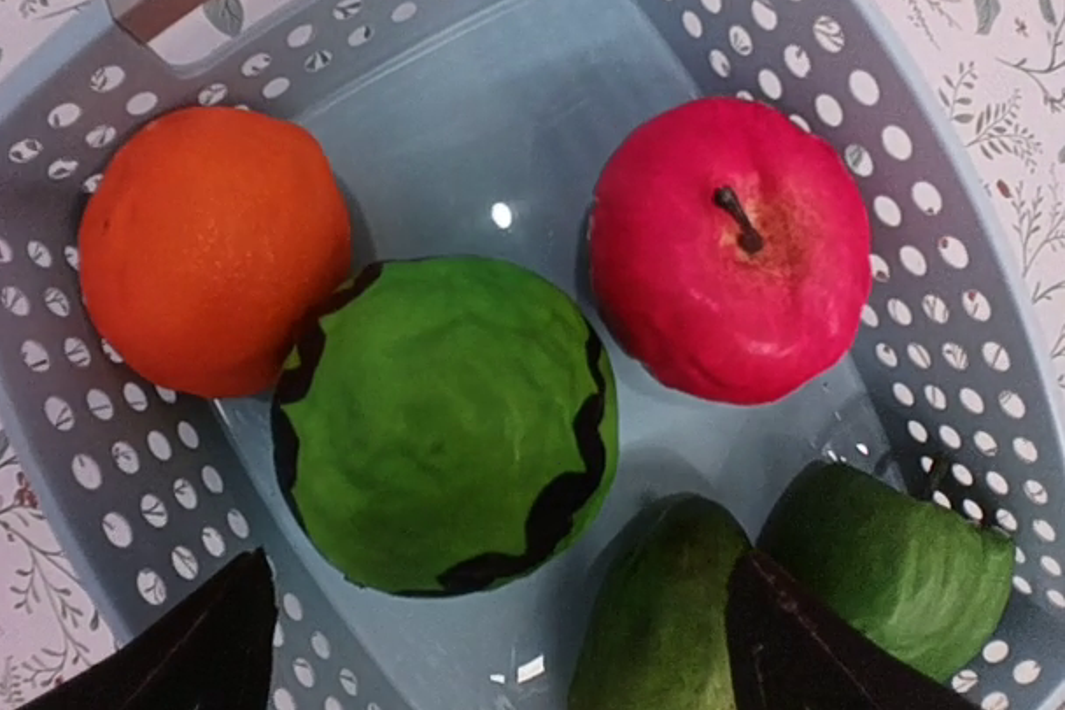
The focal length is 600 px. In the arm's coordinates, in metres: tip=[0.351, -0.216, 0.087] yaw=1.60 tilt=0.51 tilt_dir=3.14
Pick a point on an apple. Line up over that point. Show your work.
Apple: at (733, 225)
Where the gripper would land: (500, 567)
Error right in the image ~ 0.049 m
Error up in the image ~ 0.067 m
Image right, in the arm's axes = (cos(yaw), sin(yaw)) = (cos(1.60), sin(1.60)) = (-0.029, 1.000)
Image up, in the arm's axes = (-sin(yaw), cos(yaw)) = (-1.000, -0.029)
Move = error right * image right + error up * image up = 0.049 * (-0.029, 1.000) + 0.067 * (-1.000, -0.029) = (-0.068, 0.047) m
New position = tip + move = (0.351, -0.216) + (-0.068, 0.047) = (0.283, -0.169) m
Distance to move = sqrt((-0.068)**2 + 0.047**2) = 0.083 m
Lined up to begin with (within 0.02 m)? 0.083 >= 0.02, so no
